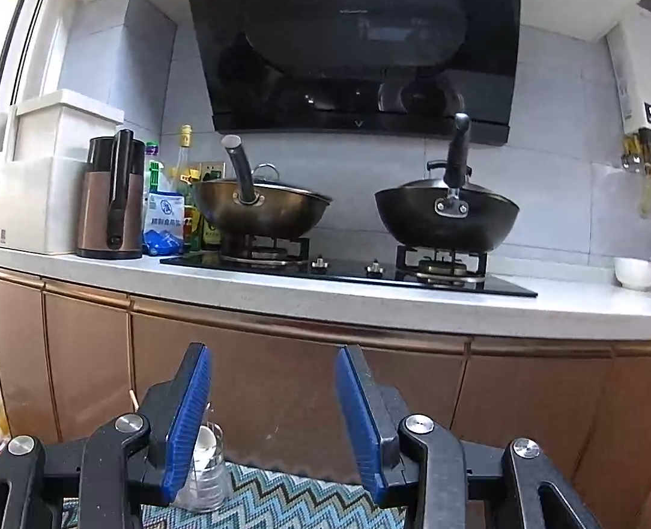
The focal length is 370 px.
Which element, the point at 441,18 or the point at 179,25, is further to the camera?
the point at 179,25

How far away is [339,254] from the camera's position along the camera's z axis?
1.111 m

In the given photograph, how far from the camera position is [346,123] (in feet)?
3.344

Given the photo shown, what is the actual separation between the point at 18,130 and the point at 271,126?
2.382 ft

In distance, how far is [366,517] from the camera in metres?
0.464

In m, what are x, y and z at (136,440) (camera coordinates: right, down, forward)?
(-0.040, 0.039, 0.067)

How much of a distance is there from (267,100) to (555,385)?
39.20 inches

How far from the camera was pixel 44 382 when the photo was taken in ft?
2.140

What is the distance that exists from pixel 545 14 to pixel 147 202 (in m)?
1.327

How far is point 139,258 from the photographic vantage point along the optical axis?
27.70 inches

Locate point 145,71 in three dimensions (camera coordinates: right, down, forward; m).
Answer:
(-0.569, -0.636, 0.988)

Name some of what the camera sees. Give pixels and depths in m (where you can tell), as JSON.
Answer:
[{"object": "glass holder", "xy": [208, 473]}, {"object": "white countertop", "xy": [385, 305], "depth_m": 0.519}]

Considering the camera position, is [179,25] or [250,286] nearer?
[250,286]

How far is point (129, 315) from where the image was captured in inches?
23.32

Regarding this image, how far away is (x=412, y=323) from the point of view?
0.515m

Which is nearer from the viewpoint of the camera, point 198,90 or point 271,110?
point 271,110

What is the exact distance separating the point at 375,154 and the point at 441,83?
0.981 feet

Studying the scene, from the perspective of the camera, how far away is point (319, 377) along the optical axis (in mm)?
550
